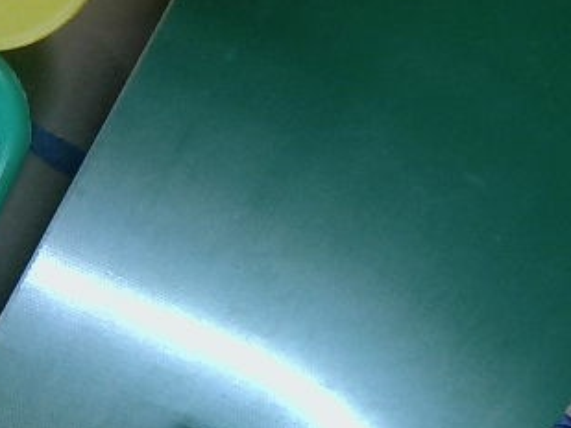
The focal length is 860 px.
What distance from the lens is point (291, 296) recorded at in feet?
0.766

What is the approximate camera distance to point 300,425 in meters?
0.246

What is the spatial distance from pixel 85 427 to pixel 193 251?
2.45 inches

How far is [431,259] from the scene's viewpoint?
0.749ft

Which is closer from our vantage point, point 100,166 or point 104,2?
point 100,166

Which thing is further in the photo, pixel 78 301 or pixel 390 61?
pixel 78 301

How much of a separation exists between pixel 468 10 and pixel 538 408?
11.4 centimetres

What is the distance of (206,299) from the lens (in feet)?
0.770

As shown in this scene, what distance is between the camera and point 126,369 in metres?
0.242

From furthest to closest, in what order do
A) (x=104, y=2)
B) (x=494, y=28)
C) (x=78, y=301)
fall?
(x=104, y=2) > (x=78, y=301) > (x=494, y=28)

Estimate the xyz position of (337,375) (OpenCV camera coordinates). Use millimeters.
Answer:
(14, 46, 240)

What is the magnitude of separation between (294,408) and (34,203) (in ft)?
0.383

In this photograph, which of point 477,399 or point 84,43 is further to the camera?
point 84,43

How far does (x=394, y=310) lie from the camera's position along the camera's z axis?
233 millimetres

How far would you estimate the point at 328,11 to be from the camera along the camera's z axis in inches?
8.28

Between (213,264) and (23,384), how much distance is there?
64 millimetres

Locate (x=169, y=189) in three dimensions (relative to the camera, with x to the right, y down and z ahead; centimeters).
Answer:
(-2.9, -0.6, 22.5)

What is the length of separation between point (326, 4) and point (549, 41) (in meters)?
0.056

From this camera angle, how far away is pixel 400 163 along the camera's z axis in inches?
8.70

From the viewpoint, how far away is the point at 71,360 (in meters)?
0.242

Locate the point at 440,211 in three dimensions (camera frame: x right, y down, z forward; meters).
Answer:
(0.041, -0.001, 0.224)

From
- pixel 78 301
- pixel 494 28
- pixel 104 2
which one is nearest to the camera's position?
pixel 494 28

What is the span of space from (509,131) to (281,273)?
7.1 cm
